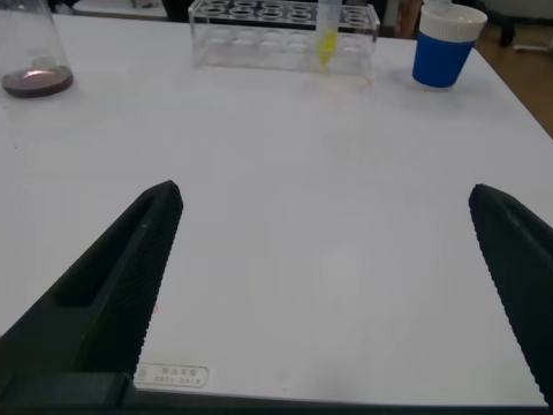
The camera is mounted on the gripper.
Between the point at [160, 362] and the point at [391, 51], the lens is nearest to the point at [160, 362].
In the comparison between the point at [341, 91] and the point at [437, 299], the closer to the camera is the point at [437, 299].
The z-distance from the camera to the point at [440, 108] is 45.3cm.
